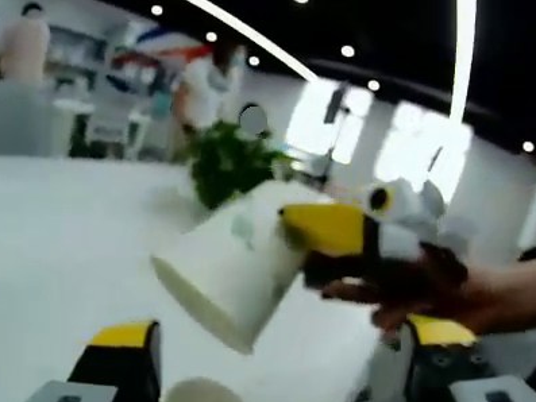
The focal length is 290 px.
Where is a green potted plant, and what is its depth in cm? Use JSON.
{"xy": [231, 162], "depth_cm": 76.9}
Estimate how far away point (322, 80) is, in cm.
549.0
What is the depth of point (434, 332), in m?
0.085
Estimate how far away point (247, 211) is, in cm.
14.6
